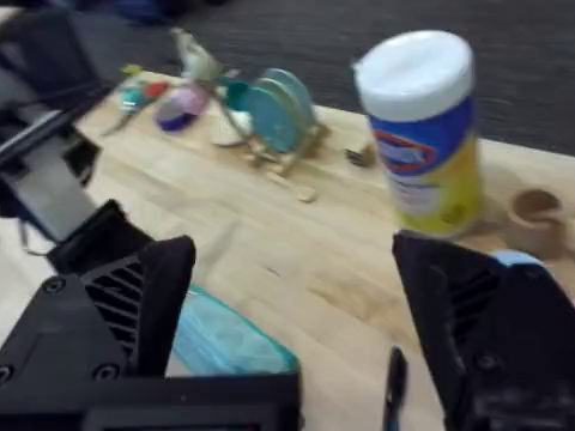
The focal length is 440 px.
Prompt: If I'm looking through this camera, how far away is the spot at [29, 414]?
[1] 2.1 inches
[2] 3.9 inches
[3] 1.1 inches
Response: 2

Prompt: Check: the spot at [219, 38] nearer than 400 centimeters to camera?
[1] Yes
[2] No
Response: 1

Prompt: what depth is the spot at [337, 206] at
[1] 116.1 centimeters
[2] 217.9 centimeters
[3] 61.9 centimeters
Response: 3

